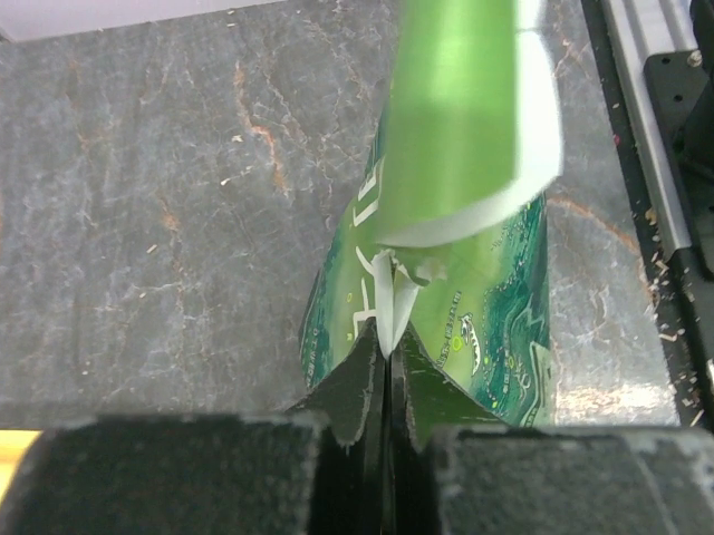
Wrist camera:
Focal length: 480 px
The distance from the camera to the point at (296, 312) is 361 millimeters.
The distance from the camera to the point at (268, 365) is 348 millimeters.
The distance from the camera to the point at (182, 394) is 355 millimeters.
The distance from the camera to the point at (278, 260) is 383 millimeters.
